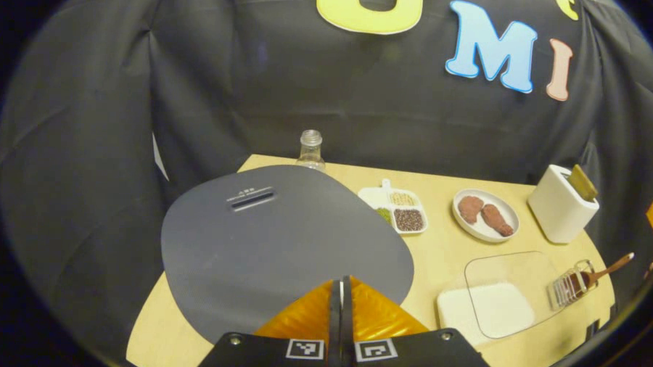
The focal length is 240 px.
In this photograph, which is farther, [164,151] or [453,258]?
[164,151]

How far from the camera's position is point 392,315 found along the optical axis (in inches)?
3.86

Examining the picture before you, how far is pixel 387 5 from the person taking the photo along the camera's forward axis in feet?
1.581

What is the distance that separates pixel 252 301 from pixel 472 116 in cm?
88.1

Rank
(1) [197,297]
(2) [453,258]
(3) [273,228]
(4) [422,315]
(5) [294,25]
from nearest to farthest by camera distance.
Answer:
(1) [197,297] < (3) [273,228] < (4) [422,315] < (2) [453,258] < (5) [294,25]

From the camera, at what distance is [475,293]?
13.91 inches

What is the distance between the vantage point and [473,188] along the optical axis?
2.117 ft

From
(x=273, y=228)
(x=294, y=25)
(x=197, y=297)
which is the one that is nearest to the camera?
(x=197, y=297)

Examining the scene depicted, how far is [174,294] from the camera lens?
0.155 metres

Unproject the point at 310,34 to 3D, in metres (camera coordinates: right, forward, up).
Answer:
(-0.053, 0.554, 0.499)

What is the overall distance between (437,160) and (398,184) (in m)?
0.250

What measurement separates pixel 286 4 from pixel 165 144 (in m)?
0.670

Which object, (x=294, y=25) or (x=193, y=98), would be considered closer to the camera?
(x=294, y=25)

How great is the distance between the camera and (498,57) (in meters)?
0.523

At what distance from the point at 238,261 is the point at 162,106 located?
0.732 meters

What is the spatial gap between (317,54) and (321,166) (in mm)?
397

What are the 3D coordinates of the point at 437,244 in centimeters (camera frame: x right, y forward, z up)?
(26.6, 50.1, -17.4)

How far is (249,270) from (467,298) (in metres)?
0.416

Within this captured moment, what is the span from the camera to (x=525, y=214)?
0.568m

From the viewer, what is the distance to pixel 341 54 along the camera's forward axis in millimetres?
593

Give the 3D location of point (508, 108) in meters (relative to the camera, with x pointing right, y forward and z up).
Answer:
(0.693, 0.639, 0.312)

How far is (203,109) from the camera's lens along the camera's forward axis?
67.7 cm
